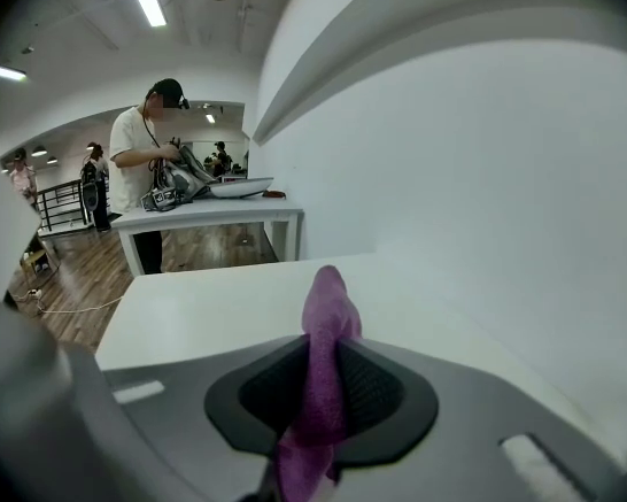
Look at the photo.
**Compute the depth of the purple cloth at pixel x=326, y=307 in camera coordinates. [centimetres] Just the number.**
11.2

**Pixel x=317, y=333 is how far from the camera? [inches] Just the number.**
3.9

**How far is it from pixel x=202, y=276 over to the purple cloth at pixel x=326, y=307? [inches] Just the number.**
11.4

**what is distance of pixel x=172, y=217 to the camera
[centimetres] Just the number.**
68.3

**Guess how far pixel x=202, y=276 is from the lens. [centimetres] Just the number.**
30.0

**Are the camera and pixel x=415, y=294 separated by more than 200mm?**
yes

